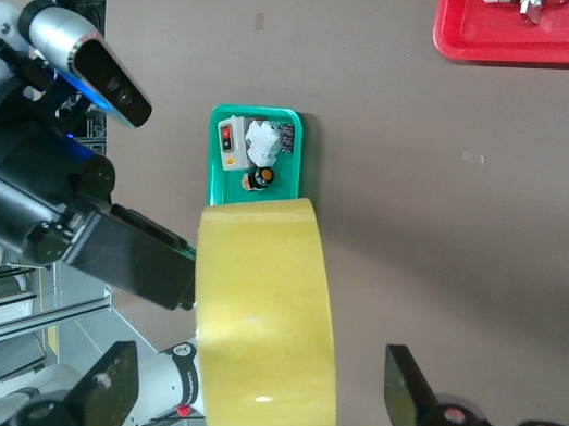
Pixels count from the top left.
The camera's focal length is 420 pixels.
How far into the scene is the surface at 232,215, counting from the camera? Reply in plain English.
The distance from the camera to the surface at 232,215 is 17.8 cm.
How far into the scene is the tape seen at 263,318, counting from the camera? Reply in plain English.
The distance from the camera to the tape seen at 263,318 is 14.8 cm.
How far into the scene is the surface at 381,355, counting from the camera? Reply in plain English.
The distance from the camera to the surface at 381,355 is 69.0 cm.
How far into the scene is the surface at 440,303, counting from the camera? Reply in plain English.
The distance from the camera to the surface at 440,303 is 60.3 cm.
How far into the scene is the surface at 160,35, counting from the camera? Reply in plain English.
The distance from the camera to the surface at 160,35 is 104.5 cm.
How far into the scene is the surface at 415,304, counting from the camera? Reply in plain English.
The distance from the camera to the surface at 415,304 is 63.3 cm.
